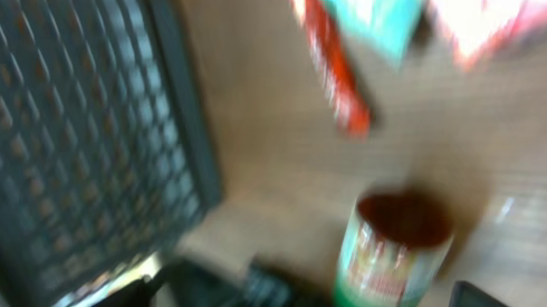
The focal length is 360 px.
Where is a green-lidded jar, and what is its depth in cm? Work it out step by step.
Pixel: (400, 228)
Endpoints: (342, 244), (434, 275)
Size in pixels = √((434 − 342)² + (275 − 244)²) = 97 px
Real size ≈ 6.2 cm
Distance = focal length × real size / size in pixels = 360 × 6.2 / 97 = 23.0 cm
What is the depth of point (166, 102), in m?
0.461
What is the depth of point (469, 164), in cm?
22.4
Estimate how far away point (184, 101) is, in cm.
47.9
